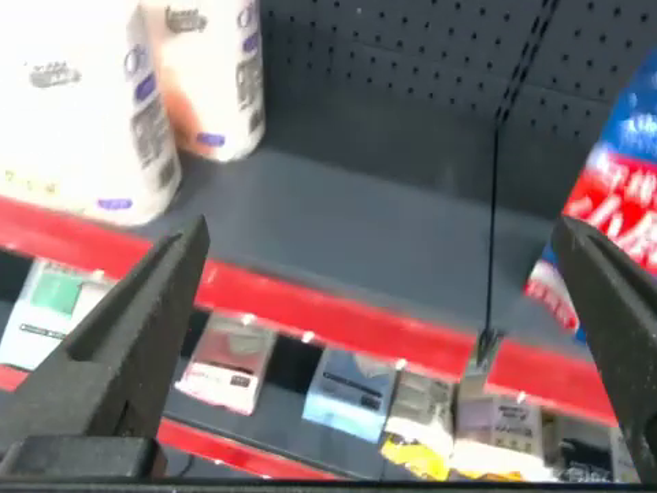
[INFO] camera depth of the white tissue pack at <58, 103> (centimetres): 25
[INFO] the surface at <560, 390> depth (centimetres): 30
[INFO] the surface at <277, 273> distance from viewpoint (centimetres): 33
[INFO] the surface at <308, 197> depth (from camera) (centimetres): 39
